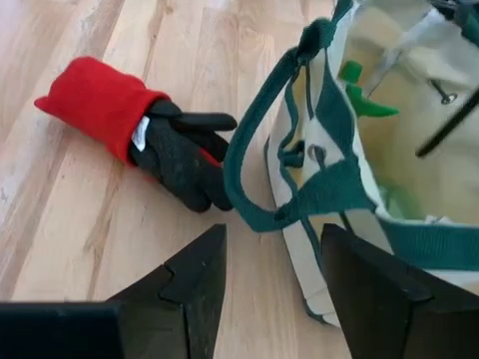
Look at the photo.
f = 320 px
To face the bag located at (389,65) head-on, the hand should translate 105 millimetres right and 52 millimetres up.
For the fingertips to be even with the bag located at (389,65), the arm must advance 168 millimetres.
